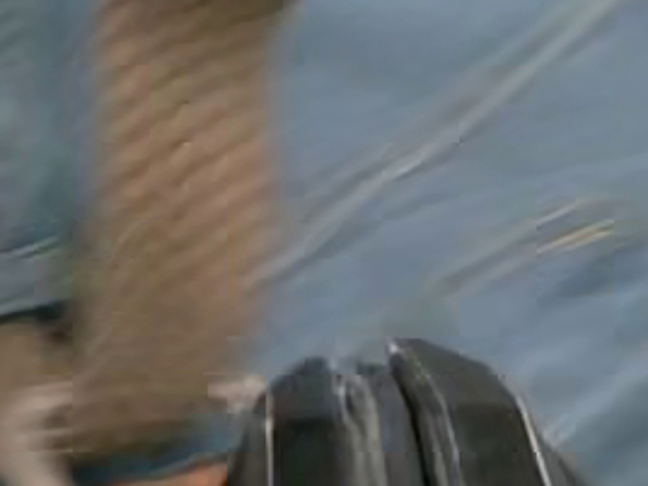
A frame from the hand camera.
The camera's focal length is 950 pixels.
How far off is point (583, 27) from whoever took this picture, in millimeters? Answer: 282 millimeters
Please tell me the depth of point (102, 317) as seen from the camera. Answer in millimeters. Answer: 123 millimeters
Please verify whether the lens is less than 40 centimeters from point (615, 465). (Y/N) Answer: Y
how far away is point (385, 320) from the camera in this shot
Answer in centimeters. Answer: 21 centimeters
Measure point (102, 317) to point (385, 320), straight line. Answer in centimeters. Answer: 9 centimeters
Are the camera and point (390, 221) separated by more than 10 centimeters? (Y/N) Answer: Y
